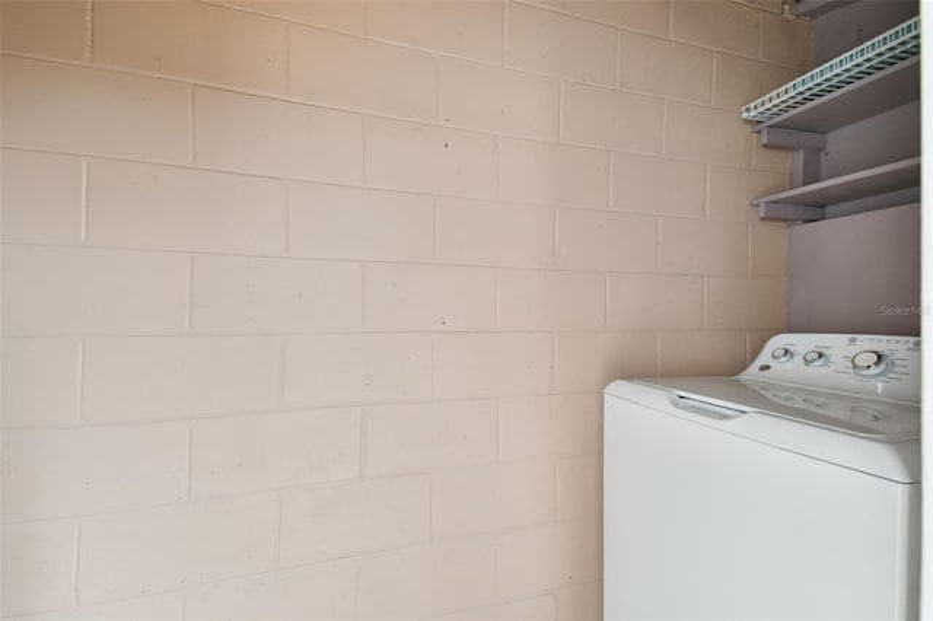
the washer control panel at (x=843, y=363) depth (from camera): 1.50m
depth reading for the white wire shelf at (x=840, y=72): 1.61m
